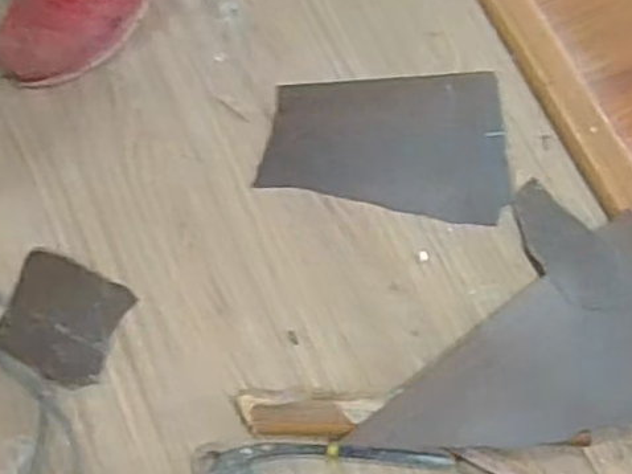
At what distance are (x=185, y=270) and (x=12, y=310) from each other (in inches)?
6.28

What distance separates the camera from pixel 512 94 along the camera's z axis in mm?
777

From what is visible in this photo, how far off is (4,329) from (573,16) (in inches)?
25.52

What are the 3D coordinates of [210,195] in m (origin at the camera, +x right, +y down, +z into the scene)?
(-0.103, -0.041, 0.766)

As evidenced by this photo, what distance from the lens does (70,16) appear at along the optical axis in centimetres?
79.2

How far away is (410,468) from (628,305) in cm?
24.9

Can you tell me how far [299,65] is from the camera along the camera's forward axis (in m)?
0.797

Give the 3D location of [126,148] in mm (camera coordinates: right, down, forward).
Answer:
(-189, -88, 782)

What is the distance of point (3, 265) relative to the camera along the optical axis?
743 mm

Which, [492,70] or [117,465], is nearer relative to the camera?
[117,465]

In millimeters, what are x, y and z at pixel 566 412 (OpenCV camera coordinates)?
(226, 158, 683)

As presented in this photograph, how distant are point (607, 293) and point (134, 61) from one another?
527 mm

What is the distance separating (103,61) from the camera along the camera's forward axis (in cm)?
80.7

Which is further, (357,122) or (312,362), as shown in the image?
(357,122)

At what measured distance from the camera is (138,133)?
0.785m

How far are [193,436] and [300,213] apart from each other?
0.746 ft

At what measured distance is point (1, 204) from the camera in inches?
30.03

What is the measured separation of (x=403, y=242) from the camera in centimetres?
73.7

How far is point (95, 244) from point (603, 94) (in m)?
0.534

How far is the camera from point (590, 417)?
2.233ft
